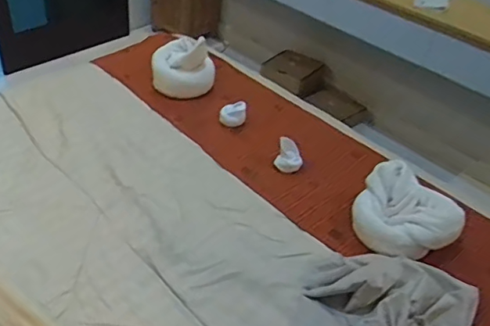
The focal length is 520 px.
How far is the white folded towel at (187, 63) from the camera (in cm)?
154.4
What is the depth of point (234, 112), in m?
1.391
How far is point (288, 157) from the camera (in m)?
1.268
